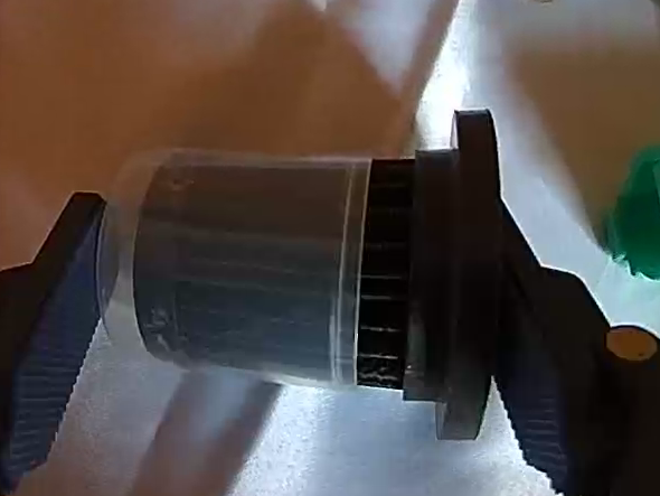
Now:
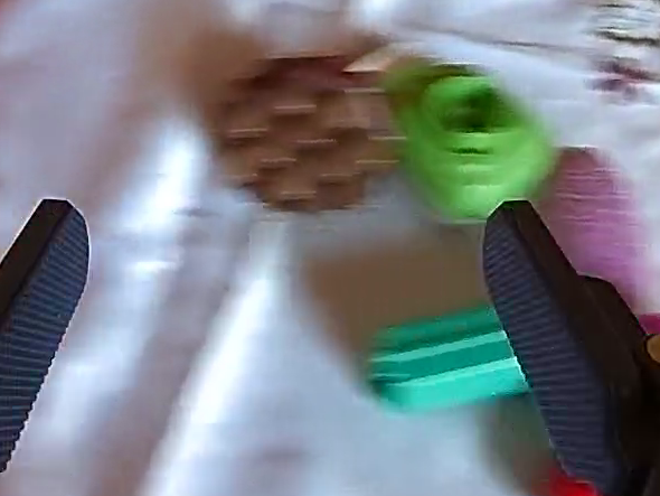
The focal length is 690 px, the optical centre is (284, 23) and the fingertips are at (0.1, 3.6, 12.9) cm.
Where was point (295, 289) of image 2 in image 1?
[499, 85]
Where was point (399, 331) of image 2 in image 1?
out of view
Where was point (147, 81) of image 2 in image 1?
out of view
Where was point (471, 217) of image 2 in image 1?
out of view
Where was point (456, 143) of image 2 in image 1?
out of view
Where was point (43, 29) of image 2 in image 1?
out of view
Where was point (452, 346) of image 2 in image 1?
out of view
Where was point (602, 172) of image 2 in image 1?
out of view
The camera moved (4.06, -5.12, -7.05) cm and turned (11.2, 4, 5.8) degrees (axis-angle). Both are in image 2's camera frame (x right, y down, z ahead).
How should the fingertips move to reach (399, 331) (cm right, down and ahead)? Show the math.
Same point in image 1: out of view, so can't triangulate
Depth ≈ 18.6 cm
Right of the camera ≈ 3.4 cm
Down from the camera ≈ 9.0 cm
Offset = (right, down, depth) − fingertips = (3.4, 9.0, 18.6) − (0.1, 3.6, 12.9) = (3.3, 5.4, 5.7) cm
Between the fingers? no
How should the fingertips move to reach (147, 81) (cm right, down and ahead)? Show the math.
Same point in image 1: out of view, so can't triangulate
Depth ≈ 29.1 cm
Right of the camera = (x − centre x) × depth ÷ focal length = (147 − 284) × 29.1 ÷ 690 = -5.8 cm
Down from the camera = (y − centre y) × depth ÷ focal length = (81 − 23) × 29.1 ÷ 690 = 2.4 cm
Offset = (right, down, depth) − fingertips = (-5.8, 2.4, 29.1) − (0.1, 3.6, 12.9) = (-5.9, -1.2, 16.2) cm
Between the fingers? no
